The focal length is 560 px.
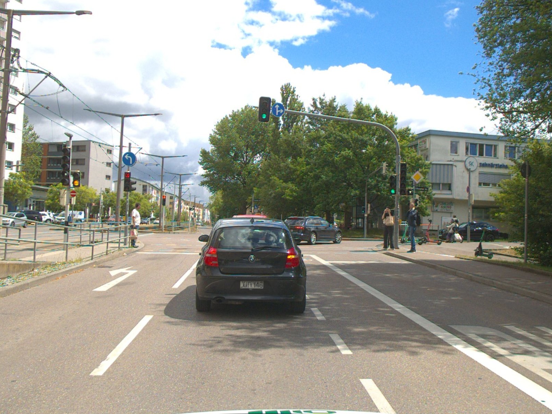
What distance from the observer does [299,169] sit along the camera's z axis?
202 feet

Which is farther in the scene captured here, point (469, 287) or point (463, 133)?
point (463, 133)

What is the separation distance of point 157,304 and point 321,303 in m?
2.79

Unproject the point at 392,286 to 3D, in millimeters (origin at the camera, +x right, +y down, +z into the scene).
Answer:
(2522, 1641, 12132)

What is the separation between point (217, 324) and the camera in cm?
773

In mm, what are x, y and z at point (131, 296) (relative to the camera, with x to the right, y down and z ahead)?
(-2614, 1545, 9999)

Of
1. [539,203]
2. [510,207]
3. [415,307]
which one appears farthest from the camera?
[510,207]

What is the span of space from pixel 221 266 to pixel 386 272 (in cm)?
831

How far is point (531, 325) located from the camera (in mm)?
8079

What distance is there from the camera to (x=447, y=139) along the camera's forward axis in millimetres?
58788

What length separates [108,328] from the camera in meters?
7.14

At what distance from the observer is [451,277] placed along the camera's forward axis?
14.3 metres

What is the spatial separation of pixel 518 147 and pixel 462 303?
1077 centimetres

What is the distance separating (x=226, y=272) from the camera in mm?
7727

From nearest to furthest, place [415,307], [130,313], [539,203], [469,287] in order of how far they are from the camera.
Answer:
[130,313]
[415,307]
[469,287]
[539,203]

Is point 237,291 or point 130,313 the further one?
point 130,313

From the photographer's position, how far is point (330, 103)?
66538mm

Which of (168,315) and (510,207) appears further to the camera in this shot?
(510,207)

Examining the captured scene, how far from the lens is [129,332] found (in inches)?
275

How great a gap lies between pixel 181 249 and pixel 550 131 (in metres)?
15.3

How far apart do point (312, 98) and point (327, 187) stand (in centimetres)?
1166

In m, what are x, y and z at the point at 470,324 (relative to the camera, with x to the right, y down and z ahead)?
(2.82, 1.61, 8.15)

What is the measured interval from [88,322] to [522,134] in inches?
629
